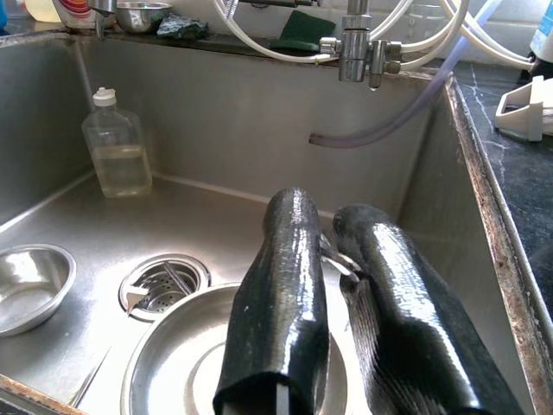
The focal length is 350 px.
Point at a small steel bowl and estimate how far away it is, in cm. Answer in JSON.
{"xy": [26, 285], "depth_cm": 39.5}
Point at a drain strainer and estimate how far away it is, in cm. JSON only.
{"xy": [164, 280], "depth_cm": 43.2}
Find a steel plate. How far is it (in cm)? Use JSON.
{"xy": [174, 354], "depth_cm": 33.4}
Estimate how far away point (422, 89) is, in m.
0.384
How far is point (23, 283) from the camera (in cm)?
39.5
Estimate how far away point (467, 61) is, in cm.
37.6
